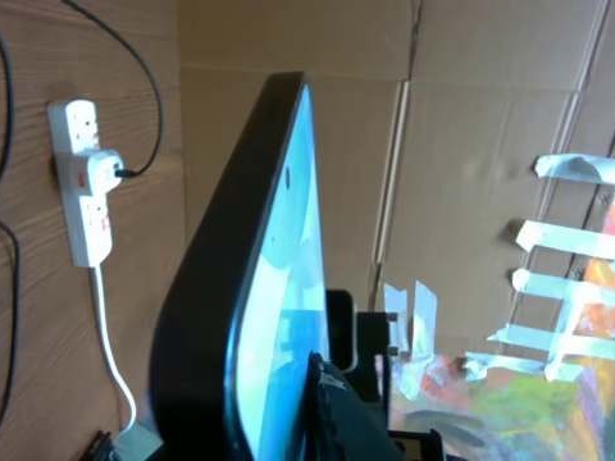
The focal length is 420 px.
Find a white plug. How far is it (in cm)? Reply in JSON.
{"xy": [87, 165], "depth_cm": 46.3}
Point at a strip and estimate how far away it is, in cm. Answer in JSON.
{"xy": [578, 167], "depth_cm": 80.7}
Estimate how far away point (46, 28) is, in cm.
44.7
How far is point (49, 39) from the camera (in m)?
0.453
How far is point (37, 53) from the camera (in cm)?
43.7
